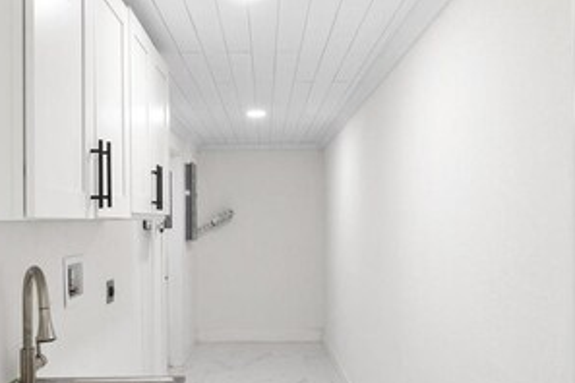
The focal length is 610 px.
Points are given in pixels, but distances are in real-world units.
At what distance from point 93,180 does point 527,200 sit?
1134 mm

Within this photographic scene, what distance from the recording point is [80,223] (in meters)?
2.53

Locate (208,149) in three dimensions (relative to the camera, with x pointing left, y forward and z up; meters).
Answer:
(0.88, 6.60, 0.44)

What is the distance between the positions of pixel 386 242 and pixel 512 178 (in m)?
1.77

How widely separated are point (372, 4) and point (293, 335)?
485 cm

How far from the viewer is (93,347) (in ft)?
8.57

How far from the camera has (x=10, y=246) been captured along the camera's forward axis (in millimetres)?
1811

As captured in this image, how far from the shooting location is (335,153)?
5.64m

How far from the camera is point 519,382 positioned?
1.61m

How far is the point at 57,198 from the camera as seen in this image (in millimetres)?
1367

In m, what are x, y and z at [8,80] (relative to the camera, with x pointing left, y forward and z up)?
(0.57, 1.23, 0.23)

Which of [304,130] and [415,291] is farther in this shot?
[304,130]

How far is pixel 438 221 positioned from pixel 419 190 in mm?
334

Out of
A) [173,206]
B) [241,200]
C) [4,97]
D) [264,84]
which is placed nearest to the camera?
[4,97]

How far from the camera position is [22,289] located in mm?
1830

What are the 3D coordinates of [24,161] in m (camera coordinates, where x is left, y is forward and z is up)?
(0.55, 1.23, 0.06)

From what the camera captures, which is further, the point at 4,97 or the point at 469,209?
the point at 469,209

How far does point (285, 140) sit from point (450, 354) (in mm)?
4036

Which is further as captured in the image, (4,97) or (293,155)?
(293,155)

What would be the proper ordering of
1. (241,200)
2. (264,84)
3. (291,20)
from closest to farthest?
(291,20)
(264,84)
(241,200)

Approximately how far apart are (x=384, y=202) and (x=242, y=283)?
11.3ft

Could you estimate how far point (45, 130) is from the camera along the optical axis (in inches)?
51.2

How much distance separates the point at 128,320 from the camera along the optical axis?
3.32m
